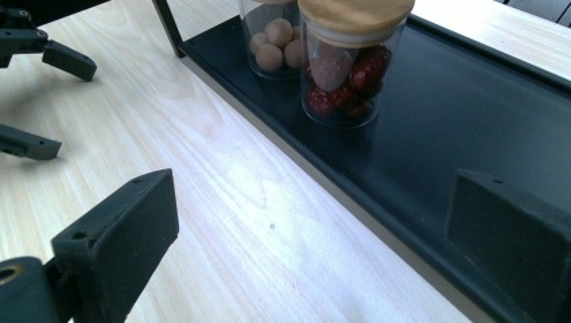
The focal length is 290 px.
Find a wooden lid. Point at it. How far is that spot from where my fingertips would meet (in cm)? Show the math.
Where the fingertips would meet: at (308, 178), depth ≈ 11.2 cm
Wooden lid: at (352, 16), depth ≈ 15.7 cm
Ahead = object depth - fingertip depth = 15.7 - 11.2 = 4.5 cm
Right of the fingertips ≈ 2.7 cm
Down from the fingertips ≈ -8.4 cm
Total distance = sqrt(ahead^2 + right^2 + down^2) = sqrt(4.5^2 + 2.7^2 + (-8.4)^2) = 9.9 cm
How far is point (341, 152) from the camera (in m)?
0.21
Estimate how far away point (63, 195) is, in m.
0.21
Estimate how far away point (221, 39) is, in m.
0.30
